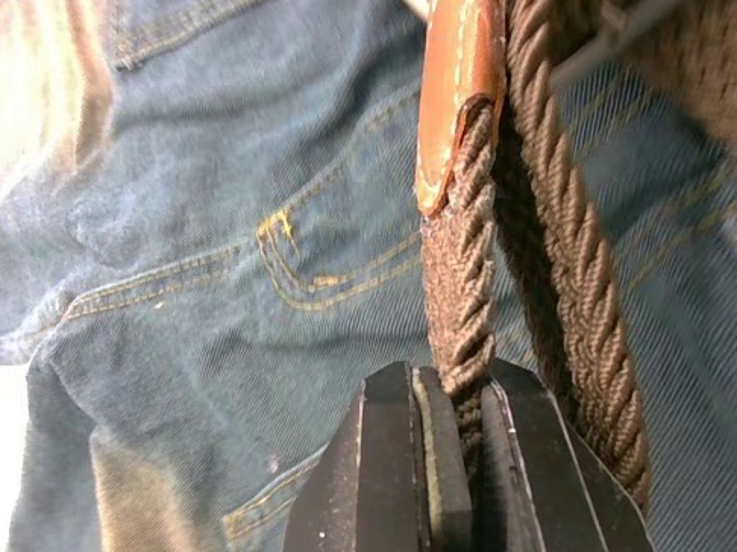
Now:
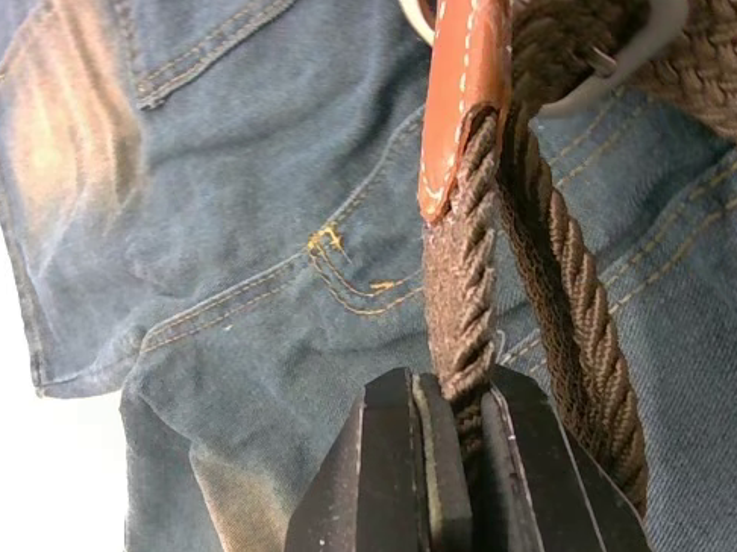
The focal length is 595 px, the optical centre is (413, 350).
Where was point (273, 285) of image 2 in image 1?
[215, 268]
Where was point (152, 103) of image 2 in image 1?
[129, 65]
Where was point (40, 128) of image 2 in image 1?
[14, 77]
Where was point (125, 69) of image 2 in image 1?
[109, 25]
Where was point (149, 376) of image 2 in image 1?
[64, 344]
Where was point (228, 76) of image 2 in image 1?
[211, 48]
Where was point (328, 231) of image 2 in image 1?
[281, 217]
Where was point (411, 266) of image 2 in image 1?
[358, 262]
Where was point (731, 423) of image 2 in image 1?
[664, 474]
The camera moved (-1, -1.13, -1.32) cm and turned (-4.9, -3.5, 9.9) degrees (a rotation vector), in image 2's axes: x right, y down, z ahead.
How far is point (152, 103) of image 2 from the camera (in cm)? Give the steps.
Same point in image 1: (129, 65)
Lens distortion: small
Corrected for the turn = (129, 65) rotated by (4.9, 3.5, -9.9) degrees = (112, 61)
Parallax in y = 61 − 103 = -42 px
Pixels from centre = 61 − 350 = -289 px
Depth = (focal length × move down − pixels from centre × move ahead) / parallax = (595 × (-1.13) − (-289) × (-1.32)) / (-42) = (-672.35 − 381.48) / (-42) = -1053.83 / (-42) = 25.1 cm
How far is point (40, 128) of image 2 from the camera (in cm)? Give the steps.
Same point in image 1: (14, 77)
Lens distortion: small
Corrected for the turn = (14, 77) rotated by (4.9, 3.5, -9.9) degrees = (6, 97)
Parallax in x = 6 − 40 = -34 px
Pixels from centre = 6 − 413 = -407 px
Depth = (focal length × move right − pixels from centre × move ahead) / parallax = (595 × (-1) − (-407) × (-1.32)) / (-34) = (-595 − 537.24) / (-34) = -1132.24 / (-34) = 33.3 cm
